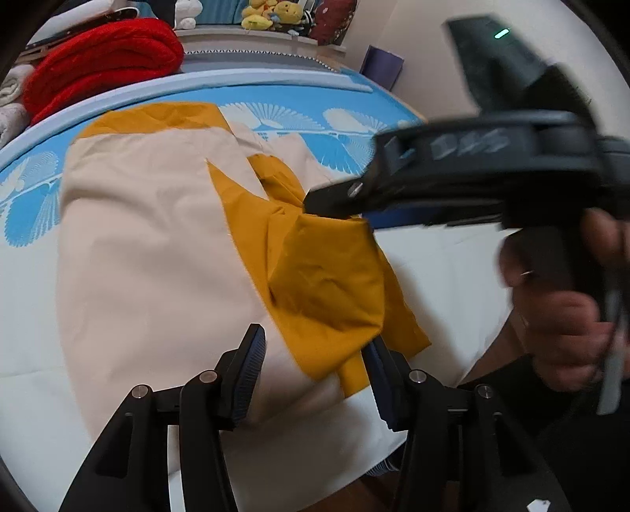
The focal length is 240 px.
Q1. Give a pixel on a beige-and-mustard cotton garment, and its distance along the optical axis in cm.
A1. 165,252, 16.0 centimeters

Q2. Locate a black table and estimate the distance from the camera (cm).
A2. not in frame

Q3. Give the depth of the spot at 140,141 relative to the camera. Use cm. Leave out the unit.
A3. 19.4

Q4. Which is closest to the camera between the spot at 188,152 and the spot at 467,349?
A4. spot at 188,152

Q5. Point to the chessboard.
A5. not in this picture

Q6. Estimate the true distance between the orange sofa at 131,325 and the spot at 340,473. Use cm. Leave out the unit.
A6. not in view

